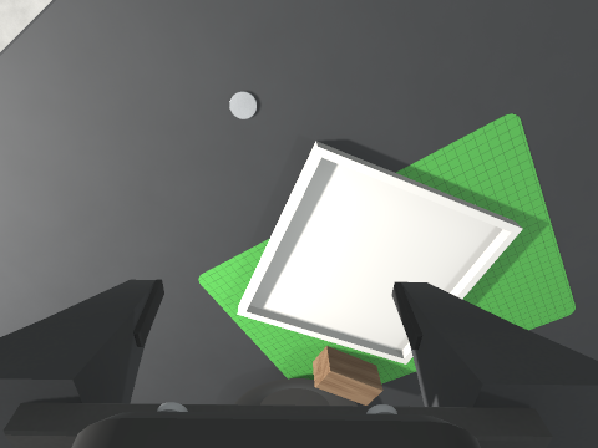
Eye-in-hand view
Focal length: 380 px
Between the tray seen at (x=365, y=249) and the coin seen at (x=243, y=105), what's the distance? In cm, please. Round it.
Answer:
Somewhere around 18 cm.
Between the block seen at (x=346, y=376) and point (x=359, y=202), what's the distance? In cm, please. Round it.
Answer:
Somewhere around 20 cm.
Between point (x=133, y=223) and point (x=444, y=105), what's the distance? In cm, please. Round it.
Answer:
Somewhere around 29 cm.
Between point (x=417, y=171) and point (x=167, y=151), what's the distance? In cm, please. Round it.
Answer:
Somewhere around 21 cm.
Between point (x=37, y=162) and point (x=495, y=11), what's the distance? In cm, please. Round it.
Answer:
Somewhere around 38 cm.
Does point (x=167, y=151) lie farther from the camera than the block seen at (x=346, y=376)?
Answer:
No
